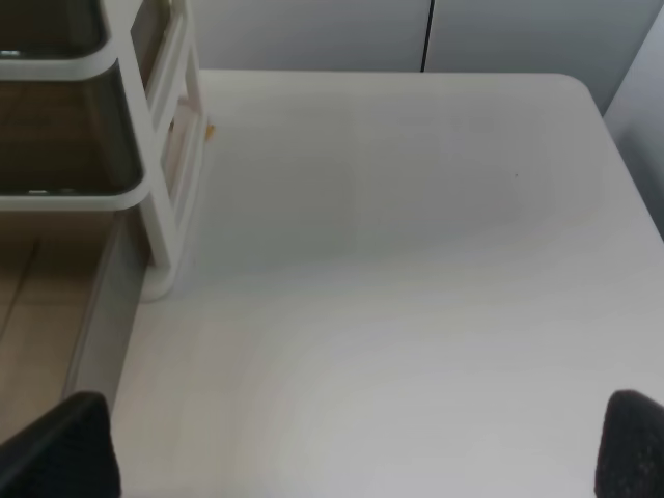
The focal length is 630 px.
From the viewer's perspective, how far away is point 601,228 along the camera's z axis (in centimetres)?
51.7

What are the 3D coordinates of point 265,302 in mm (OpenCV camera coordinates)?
(-49, 37, 448)

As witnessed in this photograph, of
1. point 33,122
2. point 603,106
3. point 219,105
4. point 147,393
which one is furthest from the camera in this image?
point 603,106

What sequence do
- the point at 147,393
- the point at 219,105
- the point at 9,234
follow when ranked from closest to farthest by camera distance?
the point at 147,393
the point at 9,234
the point at 219,105

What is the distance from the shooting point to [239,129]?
1.843 feet

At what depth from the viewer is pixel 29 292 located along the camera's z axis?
0.436 m

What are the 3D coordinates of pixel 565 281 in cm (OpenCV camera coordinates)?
(17.4, 2.4, 47.9)

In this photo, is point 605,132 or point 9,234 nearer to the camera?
point 9,234

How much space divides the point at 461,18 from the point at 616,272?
13.88 inches

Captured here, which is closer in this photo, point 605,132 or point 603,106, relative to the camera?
point 605,132

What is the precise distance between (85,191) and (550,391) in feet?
1.042

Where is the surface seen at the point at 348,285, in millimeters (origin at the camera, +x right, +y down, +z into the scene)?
(10, 26, 462)

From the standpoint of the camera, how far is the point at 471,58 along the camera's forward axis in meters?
0.735

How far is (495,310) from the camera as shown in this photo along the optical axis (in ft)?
1.500

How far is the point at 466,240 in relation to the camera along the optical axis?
1.636ft

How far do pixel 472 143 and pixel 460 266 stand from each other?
0.144 metres

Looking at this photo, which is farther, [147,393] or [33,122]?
[147,393]

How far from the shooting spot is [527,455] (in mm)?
390

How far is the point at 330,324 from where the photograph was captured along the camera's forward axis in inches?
17.35

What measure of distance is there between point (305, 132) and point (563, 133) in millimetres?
240

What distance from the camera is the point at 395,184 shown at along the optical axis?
53.3 cm

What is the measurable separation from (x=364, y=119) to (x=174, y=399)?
0.310m

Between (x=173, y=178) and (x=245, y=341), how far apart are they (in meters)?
0.134
